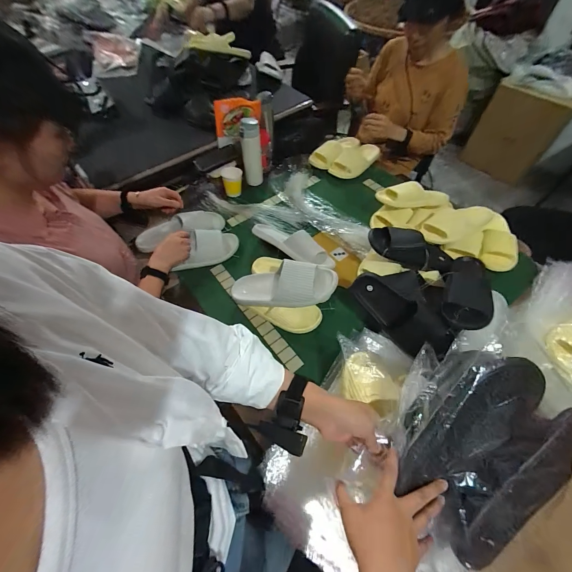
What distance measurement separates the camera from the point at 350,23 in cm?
115.2

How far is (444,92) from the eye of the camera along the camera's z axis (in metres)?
1.009

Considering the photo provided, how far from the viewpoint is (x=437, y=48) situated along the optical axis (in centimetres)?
94.1

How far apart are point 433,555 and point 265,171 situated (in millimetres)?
1051

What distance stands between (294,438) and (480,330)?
44.5 centimetres

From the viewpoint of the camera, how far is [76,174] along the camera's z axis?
0.916 metres

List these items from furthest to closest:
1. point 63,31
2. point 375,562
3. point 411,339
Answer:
point 63,31 > point 411,339 > point 375,562

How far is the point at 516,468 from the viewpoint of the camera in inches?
15.13

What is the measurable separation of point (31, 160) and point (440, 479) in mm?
790

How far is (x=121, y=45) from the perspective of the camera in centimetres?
120.0

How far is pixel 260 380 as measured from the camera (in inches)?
15.23

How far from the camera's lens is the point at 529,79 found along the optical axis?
1.557 m

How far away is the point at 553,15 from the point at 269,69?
1.431 meters

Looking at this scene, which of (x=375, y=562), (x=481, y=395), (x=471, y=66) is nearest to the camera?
(x=375, y=562)

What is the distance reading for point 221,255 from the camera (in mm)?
827

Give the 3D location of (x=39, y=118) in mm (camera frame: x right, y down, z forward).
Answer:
(-382, -259, 444)

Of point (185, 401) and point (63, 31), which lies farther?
point (63, 31)

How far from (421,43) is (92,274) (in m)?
1.187

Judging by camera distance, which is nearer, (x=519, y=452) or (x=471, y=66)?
(x=519, y=452)

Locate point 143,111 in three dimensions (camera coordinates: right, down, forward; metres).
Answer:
(-0.534, -0.653, 1.069)

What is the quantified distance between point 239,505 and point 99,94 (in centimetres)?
69.3

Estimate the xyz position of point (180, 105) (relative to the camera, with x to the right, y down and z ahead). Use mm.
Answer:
(-391, -665, 1055)

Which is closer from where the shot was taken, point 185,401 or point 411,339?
point 185,401
